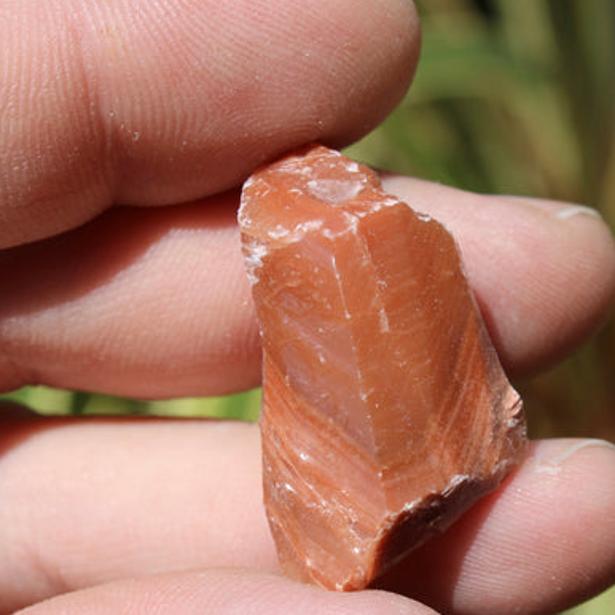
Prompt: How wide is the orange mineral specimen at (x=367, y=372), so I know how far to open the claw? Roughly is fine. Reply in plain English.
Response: Close to 2 centimetres.

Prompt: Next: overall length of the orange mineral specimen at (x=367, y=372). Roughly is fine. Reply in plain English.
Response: It measures roughly 4 centimetres.

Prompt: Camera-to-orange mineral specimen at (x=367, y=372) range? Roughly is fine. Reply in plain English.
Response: Approximately 13 centimetres.

